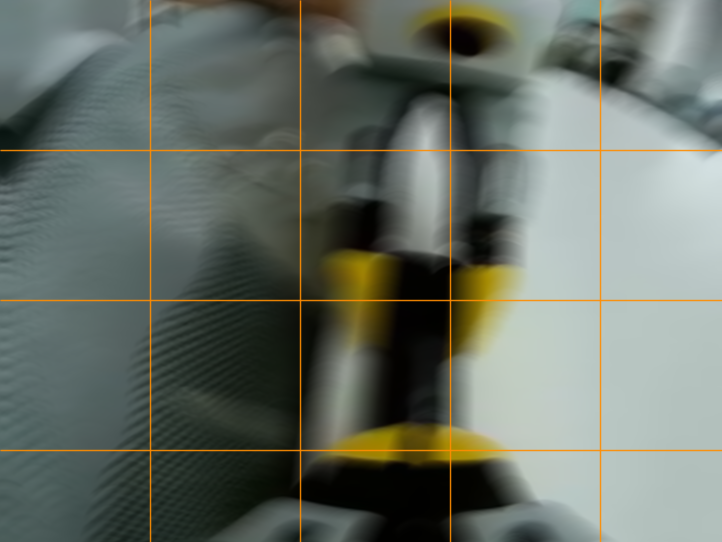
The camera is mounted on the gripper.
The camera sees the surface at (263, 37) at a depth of 0.16 m.
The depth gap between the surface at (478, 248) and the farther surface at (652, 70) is 1.34 m.
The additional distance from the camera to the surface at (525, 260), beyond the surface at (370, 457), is 0.12 m.
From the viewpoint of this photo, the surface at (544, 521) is 0.04 m away.
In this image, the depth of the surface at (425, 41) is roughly 0.09 m.
